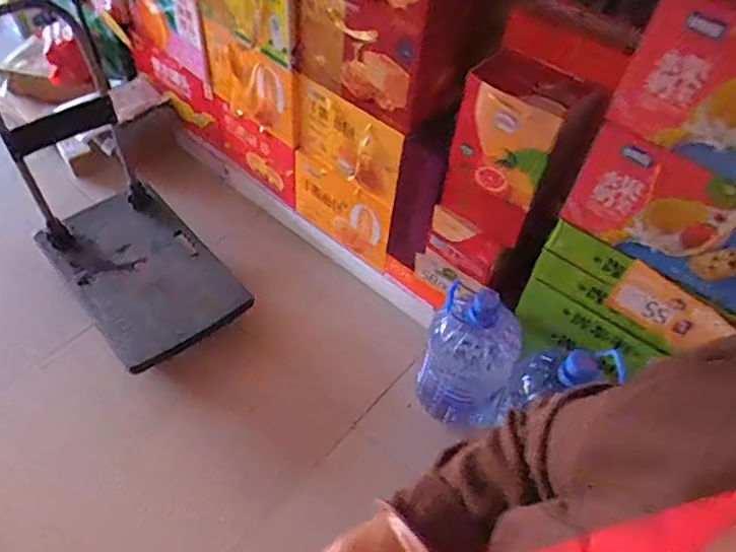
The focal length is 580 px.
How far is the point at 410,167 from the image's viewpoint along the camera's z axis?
1.668 meters

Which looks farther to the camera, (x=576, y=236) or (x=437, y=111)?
(x=437, y=111)

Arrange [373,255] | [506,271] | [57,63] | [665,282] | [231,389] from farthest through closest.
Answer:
[57,63], [373,255], [231,389], [506,271], [665,282]

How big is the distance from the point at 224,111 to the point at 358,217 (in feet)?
2.053

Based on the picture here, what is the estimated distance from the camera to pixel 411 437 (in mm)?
1652

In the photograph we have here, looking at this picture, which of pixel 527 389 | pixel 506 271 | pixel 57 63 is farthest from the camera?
pixel 57 63

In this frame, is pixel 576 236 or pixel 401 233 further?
pixel 401 233

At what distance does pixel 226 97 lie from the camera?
193.9cm

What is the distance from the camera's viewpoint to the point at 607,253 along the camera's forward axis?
1.228 meters

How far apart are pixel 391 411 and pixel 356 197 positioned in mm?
647

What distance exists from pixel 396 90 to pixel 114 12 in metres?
1.330

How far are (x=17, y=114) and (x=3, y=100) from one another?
2.58 inches

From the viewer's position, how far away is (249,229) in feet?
6.601

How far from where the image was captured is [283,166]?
6.276ft

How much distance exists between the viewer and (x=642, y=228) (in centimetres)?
114.9

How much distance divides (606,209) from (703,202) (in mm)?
181

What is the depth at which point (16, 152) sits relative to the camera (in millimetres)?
1484

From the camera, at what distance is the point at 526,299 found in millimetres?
1391

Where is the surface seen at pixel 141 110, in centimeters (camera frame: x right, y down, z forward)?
(-90.4, -66.3, 229.8)

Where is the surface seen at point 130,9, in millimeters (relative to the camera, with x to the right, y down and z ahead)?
(-860, -965, 2084)

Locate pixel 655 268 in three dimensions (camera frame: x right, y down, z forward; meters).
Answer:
(0.586, -0.016, 1.175)

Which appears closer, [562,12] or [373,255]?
[562,12]

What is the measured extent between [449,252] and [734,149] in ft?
2.307
